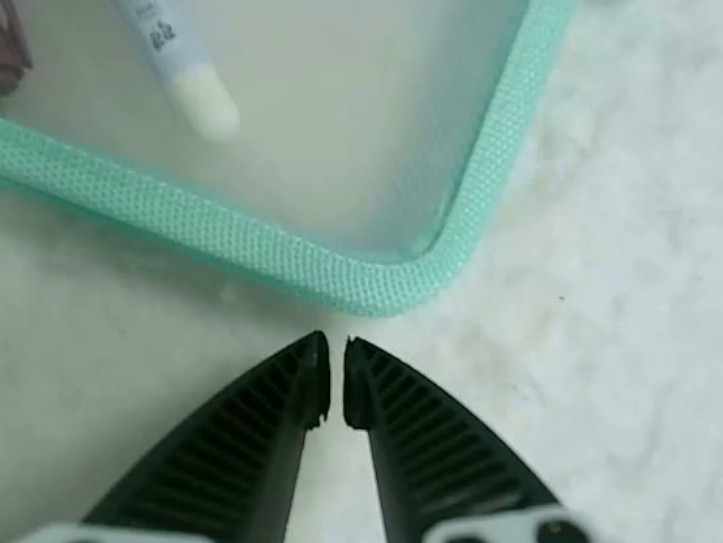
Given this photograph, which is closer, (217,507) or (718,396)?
(217,507)

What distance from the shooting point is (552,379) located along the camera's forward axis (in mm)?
166

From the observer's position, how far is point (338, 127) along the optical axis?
16.8cm

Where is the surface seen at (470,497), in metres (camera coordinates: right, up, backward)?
(0.016, -0.034, -0.086)

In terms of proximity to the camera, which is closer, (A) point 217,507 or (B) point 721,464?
(A) point 217,507

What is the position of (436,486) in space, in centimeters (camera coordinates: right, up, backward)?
(1.2, -3.3, -9.0)

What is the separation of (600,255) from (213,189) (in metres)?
0.11

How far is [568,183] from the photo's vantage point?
17.4cm

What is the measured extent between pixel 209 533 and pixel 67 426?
0.09 metres

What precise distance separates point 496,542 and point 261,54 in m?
0.14

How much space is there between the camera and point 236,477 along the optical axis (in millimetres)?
94

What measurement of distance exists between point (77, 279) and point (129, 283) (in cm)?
1.3

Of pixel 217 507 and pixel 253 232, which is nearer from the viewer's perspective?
pixel 217 507

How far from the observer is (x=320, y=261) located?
148mm

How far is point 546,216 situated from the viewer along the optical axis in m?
0.17

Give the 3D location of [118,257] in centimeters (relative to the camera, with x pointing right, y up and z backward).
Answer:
(-6.4, 0.4, -15.8)

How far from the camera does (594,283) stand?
6.74 inches

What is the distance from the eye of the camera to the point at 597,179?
0.17 metres

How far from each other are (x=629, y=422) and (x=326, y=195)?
0.11 m

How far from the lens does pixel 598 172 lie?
0.17 meters

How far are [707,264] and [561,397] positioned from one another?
0.06 m
